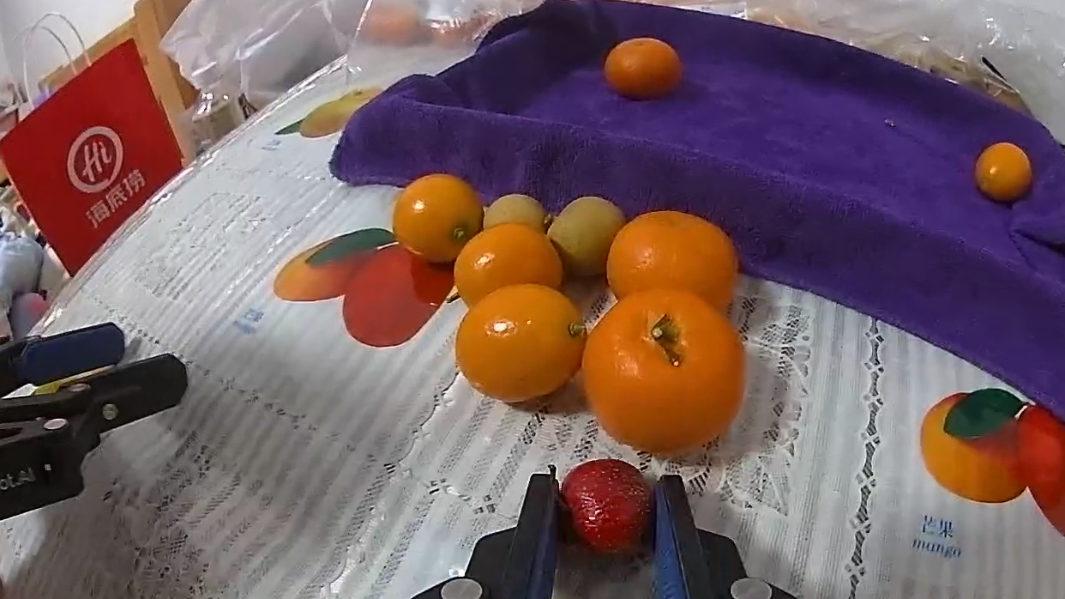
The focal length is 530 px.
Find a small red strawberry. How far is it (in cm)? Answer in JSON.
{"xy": [606, 516], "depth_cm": 10.9}
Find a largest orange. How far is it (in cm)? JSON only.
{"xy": [664, 372], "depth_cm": 11.7}
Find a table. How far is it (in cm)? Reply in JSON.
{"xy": [339, 426], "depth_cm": 14.4}
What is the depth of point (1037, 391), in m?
0.141
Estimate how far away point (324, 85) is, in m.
0.330
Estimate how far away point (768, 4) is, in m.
0.300
